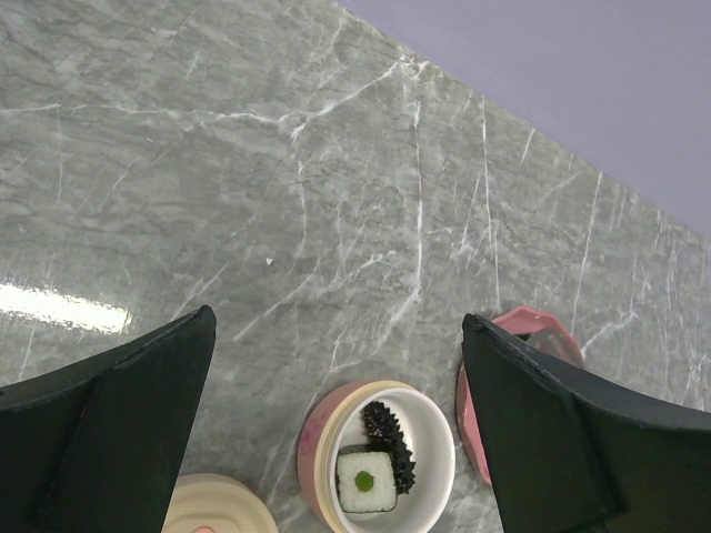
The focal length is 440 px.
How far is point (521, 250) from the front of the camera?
1.653ft

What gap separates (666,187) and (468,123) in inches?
15.02

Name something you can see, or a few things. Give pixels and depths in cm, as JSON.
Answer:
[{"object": "cream bowl", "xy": [436, 440], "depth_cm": 34.2}, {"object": "marble table", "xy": [222, 167], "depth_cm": 33.7}]

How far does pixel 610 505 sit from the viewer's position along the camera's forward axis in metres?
0.07

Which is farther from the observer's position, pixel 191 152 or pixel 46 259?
pixel 191 152

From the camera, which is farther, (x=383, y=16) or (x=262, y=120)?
(x=383, y=16)

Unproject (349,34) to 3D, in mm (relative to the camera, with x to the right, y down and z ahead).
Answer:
(-4, -231, 425)

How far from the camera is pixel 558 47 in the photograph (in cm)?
44.7

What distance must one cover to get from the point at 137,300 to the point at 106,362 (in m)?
0.21

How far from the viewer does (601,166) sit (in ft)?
2.04

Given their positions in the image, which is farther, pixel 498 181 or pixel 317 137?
pixel 498 181

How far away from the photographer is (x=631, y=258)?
2.063 ft

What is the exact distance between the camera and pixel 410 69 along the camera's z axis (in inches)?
18.15

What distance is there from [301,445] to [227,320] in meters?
0.11

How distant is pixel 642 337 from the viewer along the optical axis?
60.9 centimetres

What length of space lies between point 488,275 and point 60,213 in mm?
387

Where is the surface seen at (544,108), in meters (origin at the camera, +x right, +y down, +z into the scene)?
(0.235, -0.198, 0.531)

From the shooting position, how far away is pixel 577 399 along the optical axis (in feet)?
0.25
